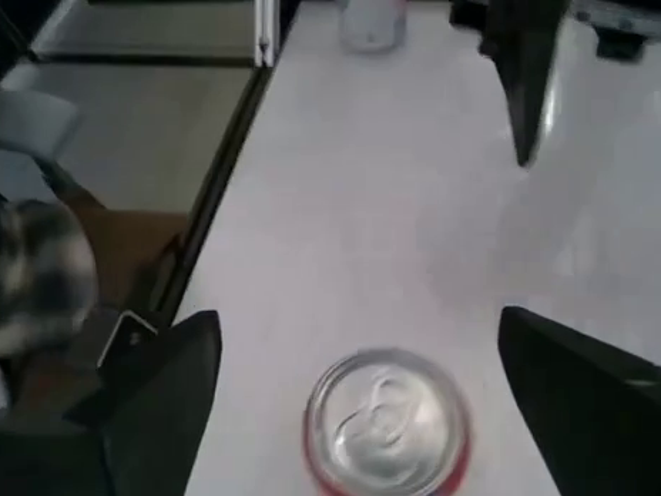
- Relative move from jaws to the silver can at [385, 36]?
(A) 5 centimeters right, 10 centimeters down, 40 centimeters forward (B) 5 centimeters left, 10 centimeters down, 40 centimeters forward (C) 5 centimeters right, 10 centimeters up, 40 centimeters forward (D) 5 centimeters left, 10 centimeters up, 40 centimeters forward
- (C) 5 centimeters right, 10 centimeters up, 40 centimeters forward
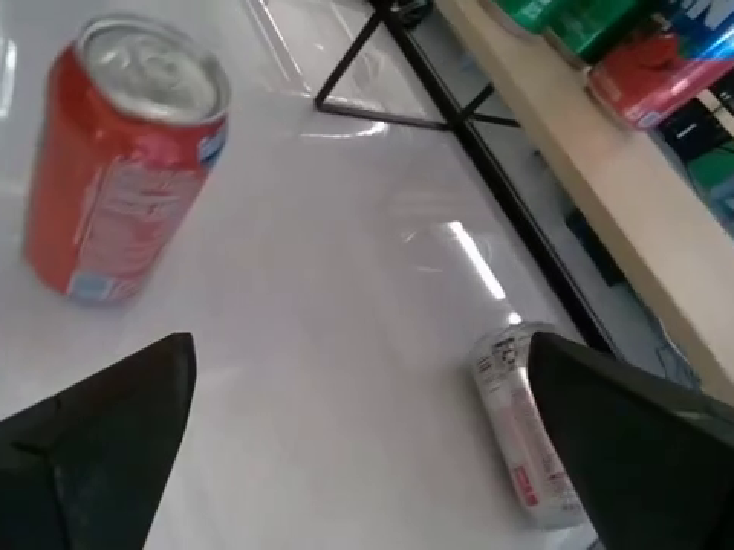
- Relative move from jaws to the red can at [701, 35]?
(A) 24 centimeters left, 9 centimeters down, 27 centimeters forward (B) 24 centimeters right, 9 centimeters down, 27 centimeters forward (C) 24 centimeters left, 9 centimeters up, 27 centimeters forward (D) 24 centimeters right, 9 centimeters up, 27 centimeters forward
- (D) 24 centimeters right, 9 centimeters up, 27 centimeters forward
